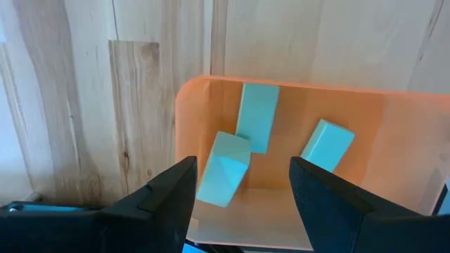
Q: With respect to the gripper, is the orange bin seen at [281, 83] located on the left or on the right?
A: Right
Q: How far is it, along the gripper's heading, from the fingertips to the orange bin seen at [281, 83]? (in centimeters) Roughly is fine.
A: 11 centimeters
